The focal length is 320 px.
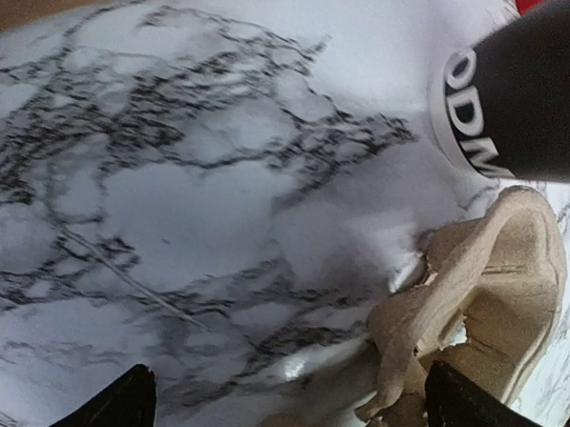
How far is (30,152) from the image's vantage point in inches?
3.20

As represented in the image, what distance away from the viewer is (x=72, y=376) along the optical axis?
0.086 metres

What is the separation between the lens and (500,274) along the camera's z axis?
0.371 ft

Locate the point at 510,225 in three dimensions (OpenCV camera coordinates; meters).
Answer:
(0.084, 0.004, 0.100)

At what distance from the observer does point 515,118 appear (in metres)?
0.092

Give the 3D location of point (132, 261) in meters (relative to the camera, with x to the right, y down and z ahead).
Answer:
(-0.049, 0.015, 0.094)

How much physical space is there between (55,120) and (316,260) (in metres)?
0.104

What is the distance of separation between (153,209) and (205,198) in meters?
0.017

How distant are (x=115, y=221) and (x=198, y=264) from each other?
0.031 metres

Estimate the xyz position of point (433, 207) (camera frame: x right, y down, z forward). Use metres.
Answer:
(0.068, -0.003, 0.137)

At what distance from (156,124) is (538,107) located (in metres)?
0.128

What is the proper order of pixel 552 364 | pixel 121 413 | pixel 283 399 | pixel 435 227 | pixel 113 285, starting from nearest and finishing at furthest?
pixel 121 413
pixel 113 285
pixel 283 399
pixel 435 227
pixel 552 364

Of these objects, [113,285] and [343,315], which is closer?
[113,285]

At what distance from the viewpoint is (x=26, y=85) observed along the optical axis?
7.9 centimetres

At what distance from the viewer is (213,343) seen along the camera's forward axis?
4.09 inches

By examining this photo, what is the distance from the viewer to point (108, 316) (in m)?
0.091

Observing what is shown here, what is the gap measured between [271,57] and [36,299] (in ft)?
0.389

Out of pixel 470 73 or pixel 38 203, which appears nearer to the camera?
pixel 38 203

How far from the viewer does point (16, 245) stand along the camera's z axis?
0.263 ft

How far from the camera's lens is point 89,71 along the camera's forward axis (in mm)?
87

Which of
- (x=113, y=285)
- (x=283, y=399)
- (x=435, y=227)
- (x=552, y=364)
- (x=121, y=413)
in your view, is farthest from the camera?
(x=552, y=364)

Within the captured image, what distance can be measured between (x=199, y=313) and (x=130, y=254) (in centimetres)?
3.0

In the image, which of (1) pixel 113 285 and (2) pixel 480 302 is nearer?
(1) pixel 113 285
